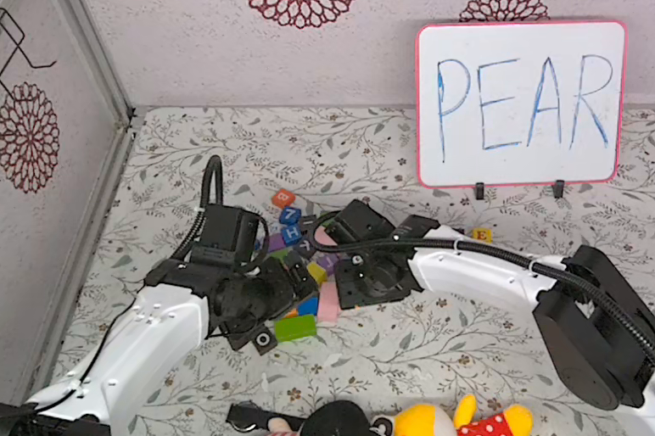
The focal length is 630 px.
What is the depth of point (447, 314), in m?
0.96
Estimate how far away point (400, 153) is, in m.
1.17
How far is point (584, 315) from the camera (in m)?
0.56
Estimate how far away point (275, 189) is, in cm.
111.9
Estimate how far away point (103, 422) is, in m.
0.45
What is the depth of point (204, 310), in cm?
60.0
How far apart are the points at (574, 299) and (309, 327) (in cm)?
46.6
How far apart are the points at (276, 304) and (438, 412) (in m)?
0.24
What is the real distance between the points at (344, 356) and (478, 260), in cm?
36.0
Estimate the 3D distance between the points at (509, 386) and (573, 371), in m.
0.34
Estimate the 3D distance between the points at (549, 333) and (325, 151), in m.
0.69
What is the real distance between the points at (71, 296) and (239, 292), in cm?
48.0
